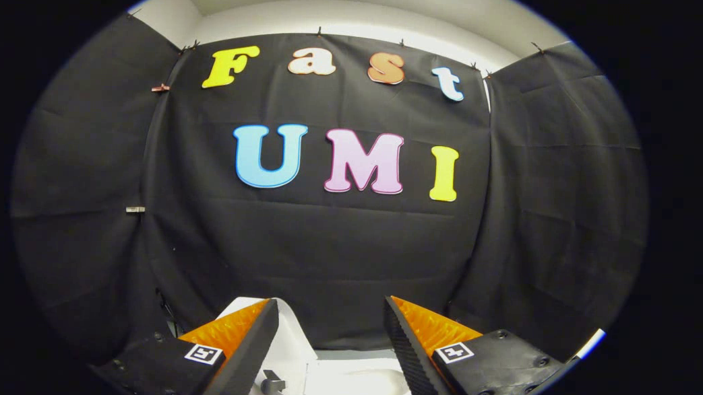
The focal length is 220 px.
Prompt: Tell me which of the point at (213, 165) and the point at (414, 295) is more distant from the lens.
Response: point at (414, 295)

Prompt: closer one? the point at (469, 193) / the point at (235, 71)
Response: point at (235, 71)

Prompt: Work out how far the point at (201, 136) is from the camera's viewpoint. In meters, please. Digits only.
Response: 0.805

